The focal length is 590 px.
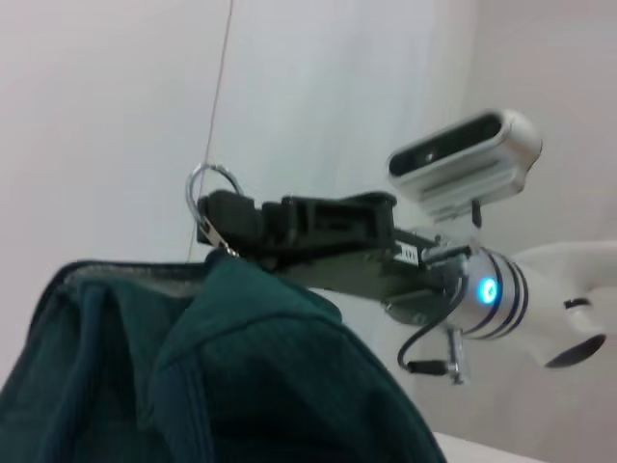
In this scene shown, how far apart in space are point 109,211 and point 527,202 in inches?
45.81

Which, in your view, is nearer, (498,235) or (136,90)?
(136,90)

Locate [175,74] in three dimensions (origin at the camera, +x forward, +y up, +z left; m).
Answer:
(0.610, 0.165, 0.130)

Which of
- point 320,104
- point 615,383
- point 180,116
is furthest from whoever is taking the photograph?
point 615,383

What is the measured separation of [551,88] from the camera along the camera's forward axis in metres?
1.472

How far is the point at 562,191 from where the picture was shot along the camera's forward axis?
1.435 meters

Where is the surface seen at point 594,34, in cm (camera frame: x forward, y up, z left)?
(145.7, 49.2, -71.8)

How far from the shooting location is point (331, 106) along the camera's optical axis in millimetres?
910

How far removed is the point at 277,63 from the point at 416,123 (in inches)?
21.99

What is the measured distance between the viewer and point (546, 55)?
1.486 meters

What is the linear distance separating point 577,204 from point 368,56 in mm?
727

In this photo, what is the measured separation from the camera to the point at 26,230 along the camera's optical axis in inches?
19.20

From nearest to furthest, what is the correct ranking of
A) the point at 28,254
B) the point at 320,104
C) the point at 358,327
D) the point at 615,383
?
1. the point at 28,254
2. the point at 320,104
3. the point at 358,327
4. the point at 615,383

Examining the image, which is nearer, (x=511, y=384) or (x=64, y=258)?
(x=64, y=258)

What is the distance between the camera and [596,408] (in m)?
1.341

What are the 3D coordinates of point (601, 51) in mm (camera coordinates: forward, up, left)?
(1447, 446, -729)

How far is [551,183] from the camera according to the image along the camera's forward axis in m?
1.445

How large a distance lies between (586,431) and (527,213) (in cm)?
51.7

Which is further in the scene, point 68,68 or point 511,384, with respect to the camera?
point 511,384

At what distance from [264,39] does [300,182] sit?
0.212m

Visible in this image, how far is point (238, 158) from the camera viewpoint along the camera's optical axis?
2.358 ft

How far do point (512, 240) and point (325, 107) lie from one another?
2.528ft

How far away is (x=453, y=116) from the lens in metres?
1.467
